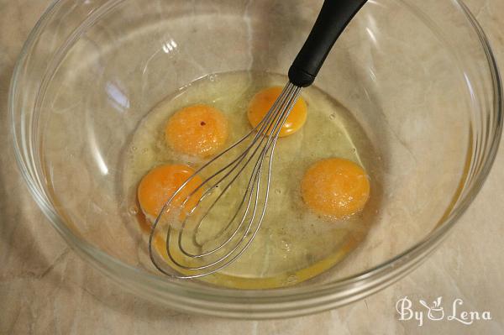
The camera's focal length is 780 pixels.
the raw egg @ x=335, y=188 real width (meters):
0.040
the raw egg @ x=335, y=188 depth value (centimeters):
45.8
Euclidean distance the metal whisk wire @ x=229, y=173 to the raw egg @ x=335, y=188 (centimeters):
6.3
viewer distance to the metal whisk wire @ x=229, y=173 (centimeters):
46.3
